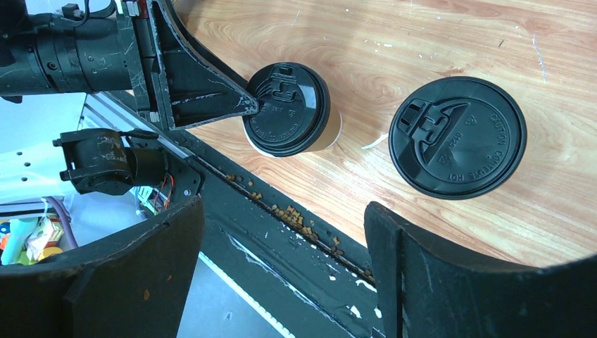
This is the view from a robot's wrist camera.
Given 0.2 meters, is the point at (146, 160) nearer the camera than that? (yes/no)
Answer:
No
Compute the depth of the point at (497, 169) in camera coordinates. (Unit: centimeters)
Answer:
Approx. 19.4 centimeters
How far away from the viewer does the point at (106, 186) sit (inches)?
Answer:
Approx. 16.2 inches
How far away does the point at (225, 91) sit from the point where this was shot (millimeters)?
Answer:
Approx. 268 millimeters
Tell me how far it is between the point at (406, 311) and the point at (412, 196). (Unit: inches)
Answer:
Approx. 9.6 inches
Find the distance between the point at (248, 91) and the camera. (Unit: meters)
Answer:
Approx. 0.293 meters
